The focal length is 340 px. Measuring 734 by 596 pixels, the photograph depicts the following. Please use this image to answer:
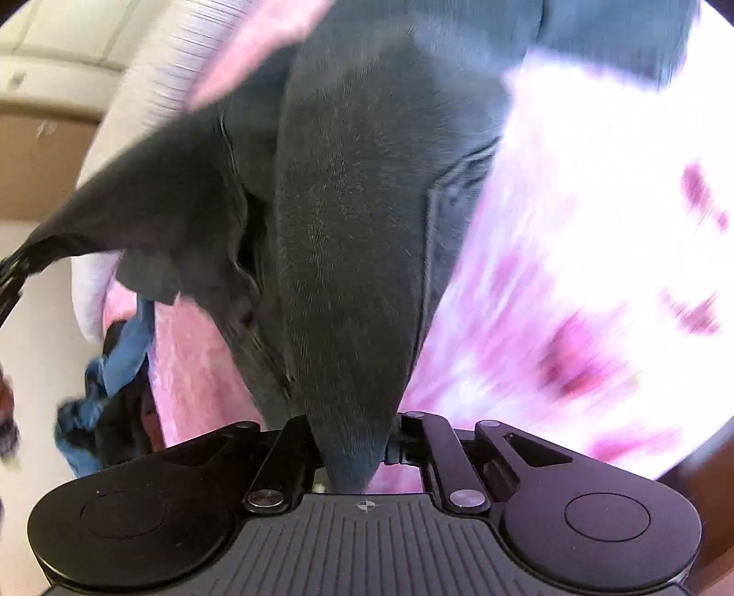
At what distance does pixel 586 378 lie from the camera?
15.0cm

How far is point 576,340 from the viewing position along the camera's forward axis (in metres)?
0.154

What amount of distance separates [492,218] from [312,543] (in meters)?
0.176

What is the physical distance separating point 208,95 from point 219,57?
0.295ft

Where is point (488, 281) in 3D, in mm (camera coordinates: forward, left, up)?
(178, -68, 19)

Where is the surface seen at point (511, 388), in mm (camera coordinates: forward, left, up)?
(175, -81, -39)

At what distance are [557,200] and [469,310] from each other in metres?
0.080

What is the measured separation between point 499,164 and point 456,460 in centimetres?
16.4

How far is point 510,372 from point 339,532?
0.152m

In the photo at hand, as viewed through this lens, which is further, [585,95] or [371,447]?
[585,95]

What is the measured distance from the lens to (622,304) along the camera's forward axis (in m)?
0.138

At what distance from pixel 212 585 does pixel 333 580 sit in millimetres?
18

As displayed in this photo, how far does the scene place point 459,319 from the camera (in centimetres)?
18.7

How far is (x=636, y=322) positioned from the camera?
133 millimetres

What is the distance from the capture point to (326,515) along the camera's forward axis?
53 millimetres

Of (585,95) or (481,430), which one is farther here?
(585,95)

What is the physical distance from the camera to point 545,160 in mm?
157

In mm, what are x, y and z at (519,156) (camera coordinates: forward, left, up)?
(164, -88, 91)

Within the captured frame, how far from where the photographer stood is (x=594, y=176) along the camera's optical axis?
5.61 inches

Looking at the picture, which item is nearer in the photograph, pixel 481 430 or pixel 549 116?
pixel 481 430

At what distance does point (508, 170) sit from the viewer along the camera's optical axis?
0.168 meters
